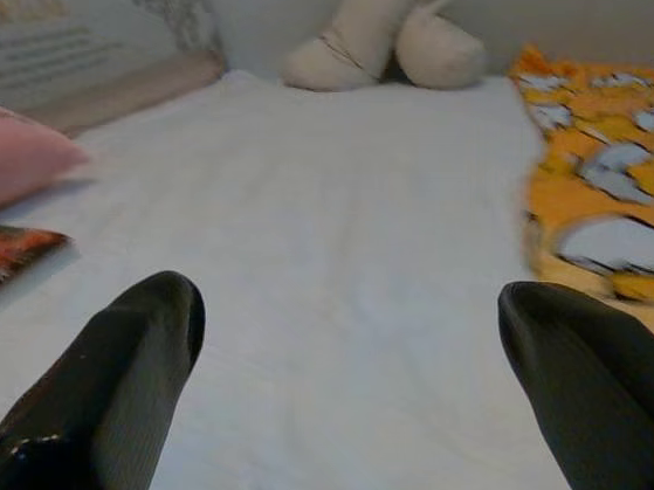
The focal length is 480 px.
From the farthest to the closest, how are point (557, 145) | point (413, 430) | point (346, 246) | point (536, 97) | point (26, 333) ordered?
point (536, 97) → point (557, 145) → point (346, 246) → point (26, 333) → point (413, 430)

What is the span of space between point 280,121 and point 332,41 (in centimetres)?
35.4

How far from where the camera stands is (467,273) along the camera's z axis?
1.341ft

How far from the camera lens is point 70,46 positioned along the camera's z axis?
0.889 m

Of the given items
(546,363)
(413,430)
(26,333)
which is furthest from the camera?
(26,333)

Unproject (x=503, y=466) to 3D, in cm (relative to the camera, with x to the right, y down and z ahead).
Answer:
(9.3, 11.7, 25.1)

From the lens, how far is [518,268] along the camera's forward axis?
40.8 centimetres

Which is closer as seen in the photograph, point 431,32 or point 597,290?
point 597,290

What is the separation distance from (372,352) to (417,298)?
0.237ft

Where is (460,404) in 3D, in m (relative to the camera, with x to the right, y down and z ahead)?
(0.080, 0.096, 0.287)

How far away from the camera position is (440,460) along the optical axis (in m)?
0.257

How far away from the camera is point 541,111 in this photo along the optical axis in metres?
0.845

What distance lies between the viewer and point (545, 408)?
0.282 ft

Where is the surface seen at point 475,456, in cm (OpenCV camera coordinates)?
(8.0, 11.4, 25.7)

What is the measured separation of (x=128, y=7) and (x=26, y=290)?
33.62 inches

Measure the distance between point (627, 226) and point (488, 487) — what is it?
0.318 meters

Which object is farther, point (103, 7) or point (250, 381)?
point (103, 7)

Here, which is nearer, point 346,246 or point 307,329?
point 307,329

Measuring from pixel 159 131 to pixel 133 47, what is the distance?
0.337 meters

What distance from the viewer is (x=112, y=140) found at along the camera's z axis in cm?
79.4

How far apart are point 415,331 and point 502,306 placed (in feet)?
0.815

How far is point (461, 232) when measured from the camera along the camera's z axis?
18.64 inches

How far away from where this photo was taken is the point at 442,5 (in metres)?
1.053
